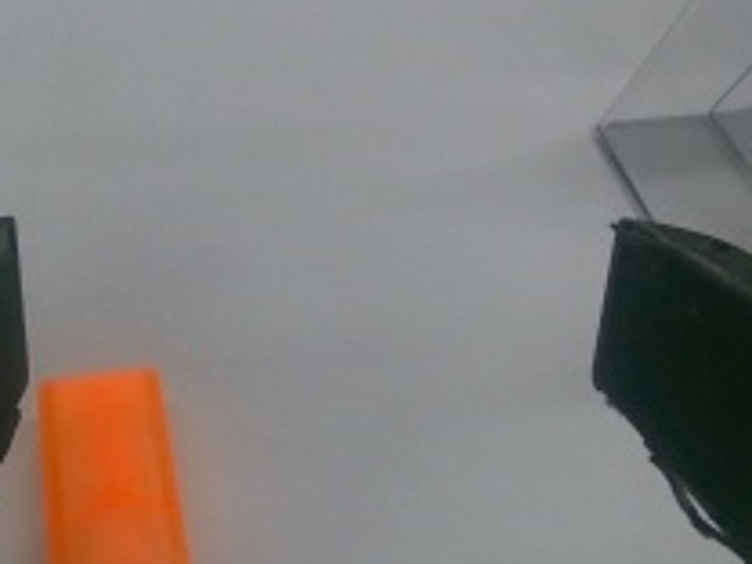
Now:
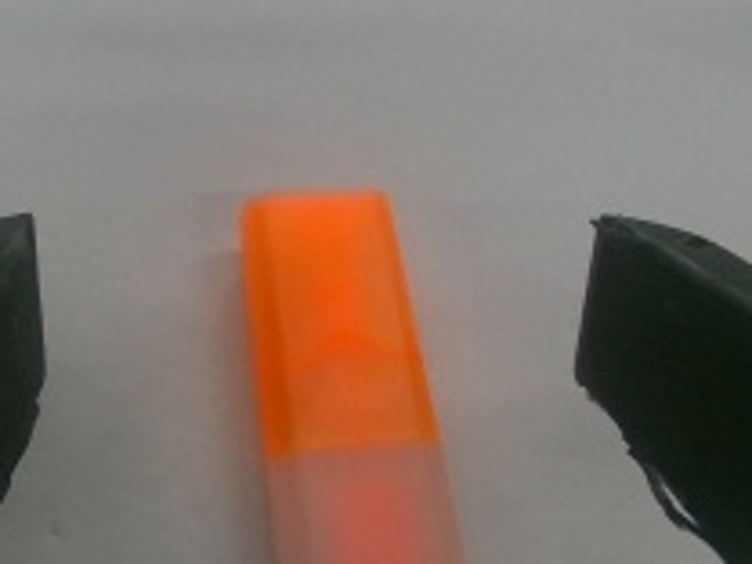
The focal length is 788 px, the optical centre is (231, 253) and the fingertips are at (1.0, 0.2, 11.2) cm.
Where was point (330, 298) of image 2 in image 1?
[102, 461]
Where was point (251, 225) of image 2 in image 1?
[43, 401]
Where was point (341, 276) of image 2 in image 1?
[113, 442]
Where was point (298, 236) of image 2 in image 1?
[79, 411]
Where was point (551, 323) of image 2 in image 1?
[310, 463]
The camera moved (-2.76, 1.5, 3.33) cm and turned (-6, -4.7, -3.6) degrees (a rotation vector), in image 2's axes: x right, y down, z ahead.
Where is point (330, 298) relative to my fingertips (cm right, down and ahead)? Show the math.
Match in image 1: (102, 461)
Lens distortion: small
Without the rotation = (102, 461) rotated by (6, 4.7, 3.6) degrees = (160, 367)
Shift in x = 160 − 330 = -170 px
Pixels from centre = 160 − 231 = -71 px
Depth = (focal length × move right − pixels from centre × move ahead) / shift = (788 × (-2.76) − (-71) × 3.33) / (-170) = (-2174.88 − (-236.43)) / (-170) = -1938.45 / (-170) = 11.4 cm
Right of the camera = (x − centre x) × depth / focal length = (330 − 231) × 11.4 / 788 = 1.4 cm
Down from the camera = (y − centre y) × depth / focal length = (298 − 253) × 11.4 / 788 = 0.7 cm
Offset = (right, down, depth) − fingertips = (1.4, 0.7, 11.4) − (1.0, 0.2, 11.2) = (0.4, 0.5, 0.2) cm
Between the fingers? yes
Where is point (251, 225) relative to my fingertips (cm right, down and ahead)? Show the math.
Match in image 1: (43, 401)
Lens distortion: small
Without the rotation = (43, 401) rotated by (6, 4.7, 3.6) degrees = (106, 306)
Shift in x = 106 − 251 = -145 px
Pixels from centre = 106 − 231 = -125 px
Depth = (focal length × move right − pixels from centre × move ahead) / shift = (788 × (-2.76) − (-125) × 3.33) / (-145) = (-2174.88 − (-416.25)) / (-145) = -1758.63 / (-145) = 12.1 cm
Right of the camera = (x − centre x) × depth / focal length = (251 − 231) × 12.1 / 788 = 0.3 cm
Down from the camera = (y − centre y) × depth / focal length = (225 − 253) × 12.1 / 788 = -0.4 cm
Offset = (right, down, depth) − fingertips = (0.3, -0.4, 12.1) − (1.0, 0.2, 11.2) = (-0.7, -0.6, 0.9) cm
Between the fingers? maybe
